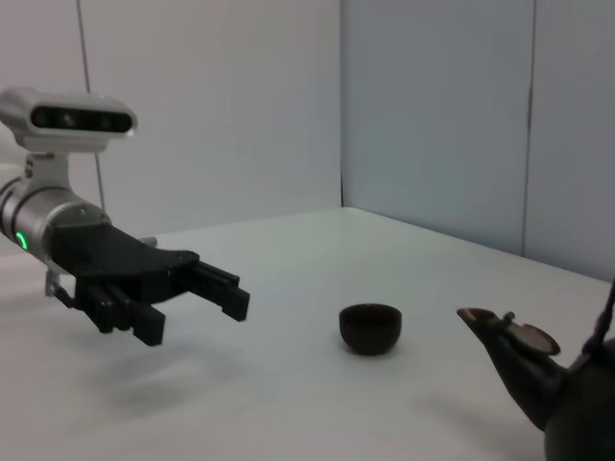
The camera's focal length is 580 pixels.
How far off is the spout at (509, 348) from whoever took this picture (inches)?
11.7 in from the camera.
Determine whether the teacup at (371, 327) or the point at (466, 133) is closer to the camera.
Pretty sure it's the teacup at (371, 327).
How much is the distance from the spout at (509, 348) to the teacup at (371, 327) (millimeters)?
About 159 mm.
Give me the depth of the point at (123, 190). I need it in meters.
The camera is 0.843 m from the point at (123, 190).
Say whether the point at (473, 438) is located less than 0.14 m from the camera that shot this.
no
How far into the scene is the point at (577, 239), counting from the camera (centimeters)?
The camera is 65.1 cm from the point at (577, 239).
